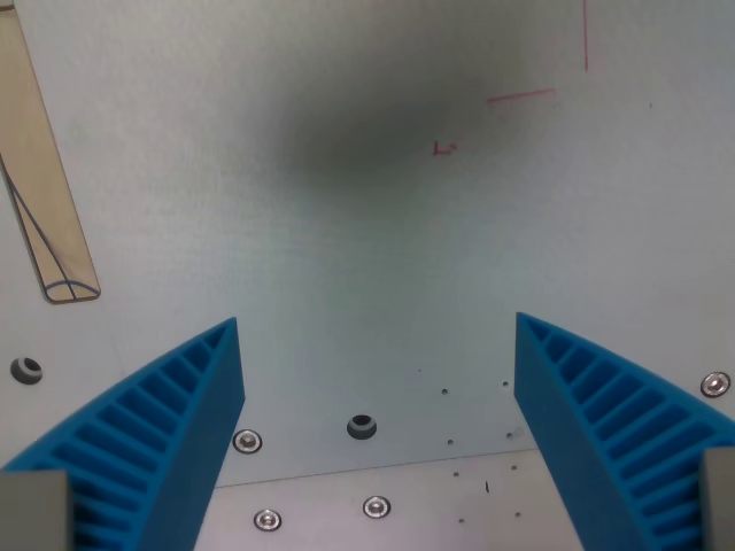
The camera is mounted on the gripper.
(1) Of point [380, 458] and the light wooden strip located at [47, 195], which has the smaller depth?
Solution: the light wooden strip located at [47, 195]
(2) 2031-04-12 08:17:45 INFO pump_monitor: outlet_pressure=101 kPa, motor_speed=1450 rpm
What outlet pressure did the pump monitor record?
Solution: 101 kPa
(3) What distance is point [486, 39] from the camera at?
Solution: around 336 mm
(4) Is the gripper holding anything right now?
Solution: No, nothing
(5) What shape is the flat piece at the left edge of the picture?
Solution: A long, narrow strip
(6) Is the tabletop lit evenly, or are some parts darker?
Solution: The lighting is uneven, with a soft dark shadow in the upper middle of the table.
